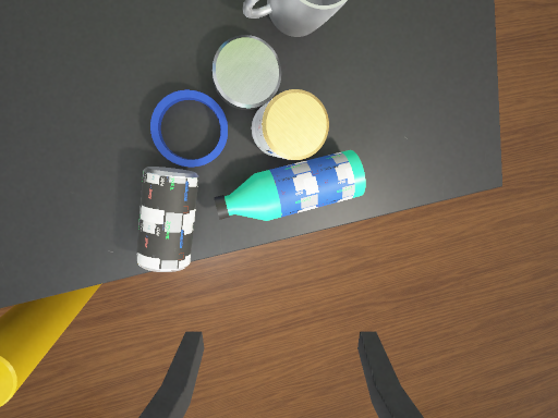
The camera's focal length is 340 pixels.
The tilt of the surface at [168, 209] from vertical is 84°.
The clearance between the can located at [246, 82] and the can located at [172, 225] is 3.8 inches.
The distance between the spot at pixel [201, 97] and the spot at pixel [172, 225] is 6.3 inches.
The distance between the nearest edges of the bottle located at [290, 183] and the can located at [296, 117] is 0.4 inches.
